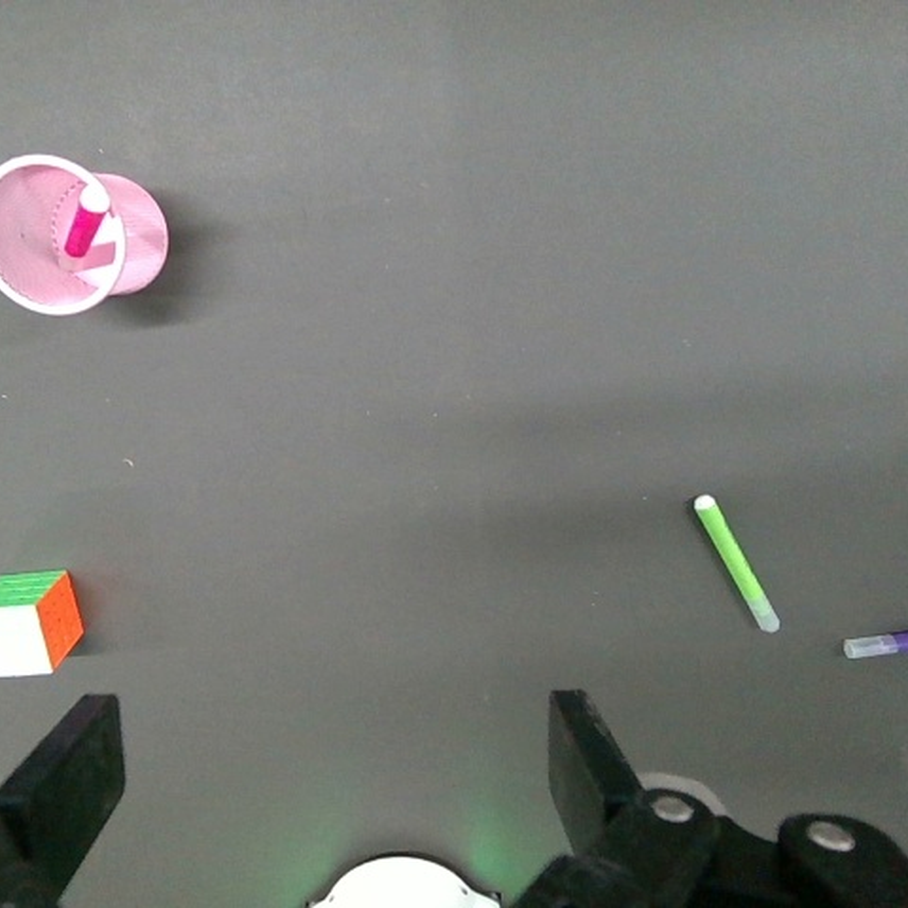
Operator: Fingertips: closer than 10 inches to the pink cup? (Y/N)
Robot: N
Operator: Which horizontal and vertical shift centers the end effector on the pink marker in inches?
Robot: Left: 5.9 inches and up: 7.3 inches
